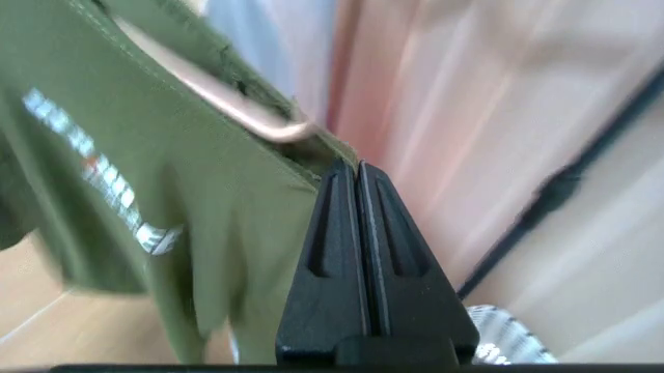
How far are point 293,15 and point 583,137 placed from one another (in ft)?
1.833

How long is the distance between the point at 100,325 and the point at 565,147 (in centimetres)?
120.0

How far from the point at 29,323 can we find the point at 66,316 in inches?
3.39

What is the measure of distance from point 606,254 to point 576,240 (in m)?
0.060

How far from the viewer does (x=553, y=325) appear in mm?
875

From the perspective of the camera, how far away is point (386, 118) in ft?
2.363

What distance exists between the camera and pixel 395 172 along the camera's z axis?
805mm

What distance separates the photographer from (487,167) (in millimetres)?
679

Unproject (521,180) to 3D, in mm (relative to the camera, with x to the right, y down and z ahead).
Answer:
(381, -14, 662)

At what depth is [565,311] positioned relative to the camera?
0.819m

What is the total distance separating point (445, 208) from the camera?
80.1cm

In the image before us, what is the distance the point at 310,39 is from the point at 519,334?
26.54 inches

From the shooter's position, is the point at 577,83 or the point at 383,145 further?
the point at 383,145

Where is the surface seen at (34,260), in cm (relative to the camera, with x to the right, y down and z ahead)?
(-88.3, 21.9, 101.1)

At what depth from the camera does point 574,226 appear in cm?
67.4

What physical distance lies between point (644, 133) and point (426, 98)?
0.341 meters

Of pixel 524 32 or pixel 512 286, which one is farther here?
pixel 512 286

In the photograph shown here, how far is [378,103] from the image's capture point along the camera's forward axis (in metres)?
0.703

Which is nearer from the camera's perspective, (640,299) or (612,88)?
(612,88)

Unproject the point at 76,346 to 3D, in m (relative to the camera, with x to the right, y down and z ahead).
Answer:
(-0.674, 0.426, 0.899)

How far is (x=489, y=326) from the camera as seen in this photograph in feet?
2.092
